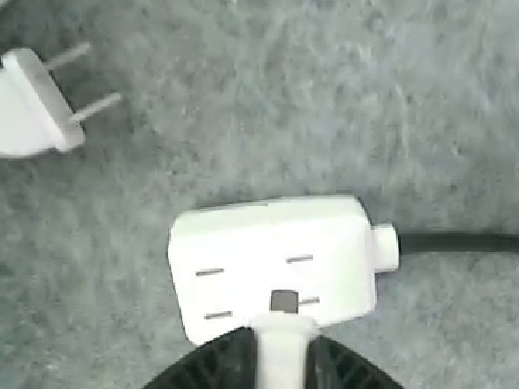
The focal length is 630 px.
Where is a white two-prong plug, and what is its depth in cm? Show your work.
Location: (17, 116)
Opposite edges: (1, 59), (22, 159)
Span in the image = √((22 - 1)² + (159 - 59)²) = 102 px
Actual span ≈ 2.3 cm
Distance from the camera = focal length · actual span / span in the image = 630 · 2.3 / 102 = 14.2 cm
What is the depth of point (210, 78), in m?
0.161
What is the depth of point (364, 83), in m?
0.161
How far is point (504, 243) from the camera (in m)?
0.175
